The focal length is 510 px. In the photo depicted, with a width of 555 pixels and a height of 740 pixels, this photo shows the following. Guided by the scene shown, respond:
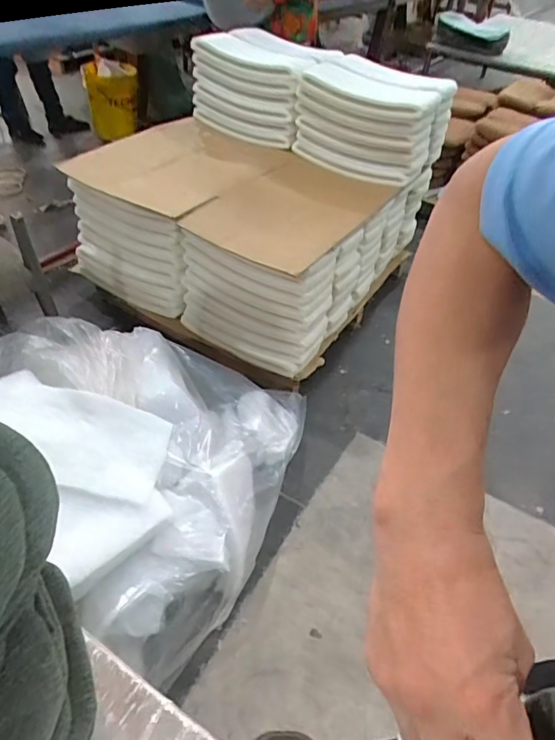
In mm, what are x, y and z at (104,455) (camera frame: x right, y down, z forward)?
(-389, 192, 1146)

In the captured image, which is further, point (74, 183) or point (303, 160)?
point (303, 160)

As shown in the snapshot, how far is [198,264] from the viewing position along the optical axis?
5.226 feet

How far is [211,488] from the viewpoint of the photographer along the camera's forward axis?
1180 mm

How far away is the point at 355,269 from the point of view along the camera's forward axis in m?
1.758

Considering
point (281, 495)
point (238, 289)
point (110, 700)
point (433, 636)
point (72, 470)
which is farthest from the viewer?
point (238, 289)

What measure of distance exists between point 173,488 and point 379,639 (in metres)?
0.967

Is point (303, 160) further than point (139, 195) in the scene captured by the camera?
Yes

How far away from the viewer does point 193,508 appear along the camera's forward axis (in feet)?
3.842

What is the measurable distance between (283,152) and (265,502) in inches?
52.74

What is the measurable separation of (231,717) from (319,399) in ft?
3.007

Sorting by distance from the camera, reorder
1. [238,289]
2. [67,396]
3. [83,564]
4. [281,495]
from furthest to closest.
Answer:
[238,289], [281,495], [67,396], [83,564]

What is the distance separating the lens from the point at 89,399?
1.225 metres

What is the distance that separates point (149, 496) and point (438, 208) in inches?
36.95

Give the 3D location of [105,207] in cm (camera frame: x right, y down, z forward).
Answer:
(-55.5, -52.5, 164.2)

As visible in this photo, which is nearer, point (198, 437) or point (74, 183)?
point (198, 437)

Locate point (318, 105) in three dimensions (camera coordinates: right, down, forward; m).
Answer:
(0.142, -0.915, 1.761)

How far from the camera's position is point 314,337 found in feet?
5.406

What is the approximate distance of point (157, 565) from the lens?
1.070 m

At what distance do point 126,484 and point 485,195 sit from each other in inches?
39.14

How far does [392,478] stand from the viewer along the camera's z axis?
0.314m

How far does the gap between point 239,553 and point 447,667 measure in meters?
0.990

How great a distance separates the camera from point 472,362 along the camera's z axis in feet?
1.015
